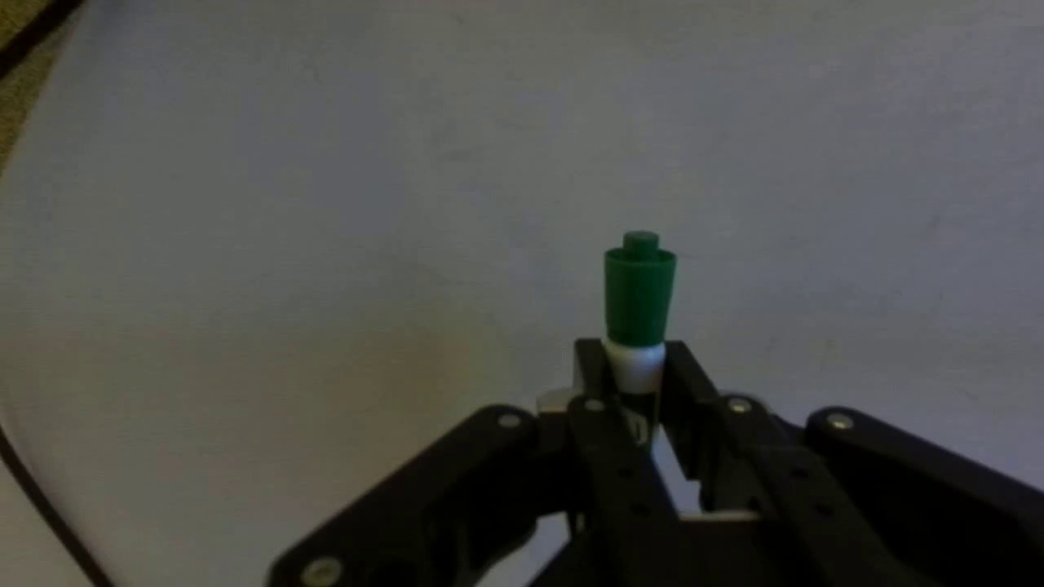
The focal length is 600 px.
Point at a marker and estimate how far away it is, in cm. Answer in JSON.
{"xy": [639, 263], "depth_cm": 14.5}
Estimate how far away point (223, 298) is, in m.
0.249
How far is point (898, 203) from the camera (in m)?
0.171
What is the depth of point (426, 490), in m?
0.099
